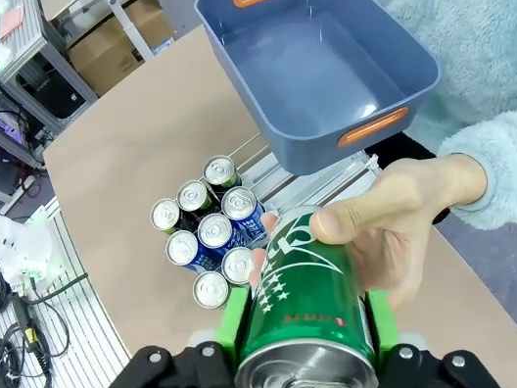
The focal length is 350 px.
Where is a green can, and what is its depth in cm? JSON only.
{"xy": [305, 372], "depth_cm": 9.9}
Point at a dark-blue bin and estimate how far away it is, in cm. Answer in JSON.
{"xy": [329, 76], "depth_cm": 45.1}
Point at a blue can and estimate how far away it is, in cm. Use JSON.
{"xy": [186, 253], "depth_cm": 49.1}
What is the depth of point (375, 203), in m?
0.197
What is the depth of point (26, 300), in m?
0.735
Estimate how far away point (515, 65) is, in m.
0.370
